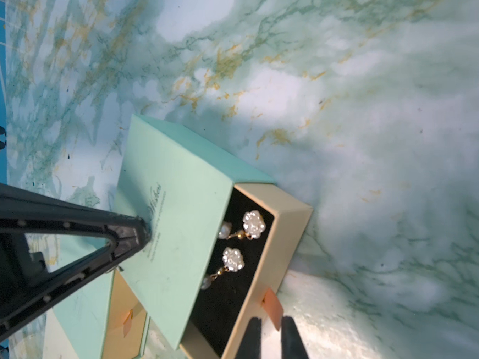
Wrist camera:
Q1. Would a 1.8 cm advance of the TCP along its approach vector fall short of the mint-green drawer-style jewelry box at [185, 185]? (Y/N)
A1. Y.

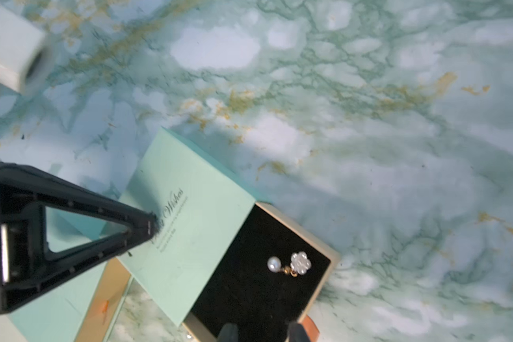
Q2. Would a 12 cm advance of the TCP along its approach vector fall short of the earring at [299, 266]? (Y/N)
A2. N.

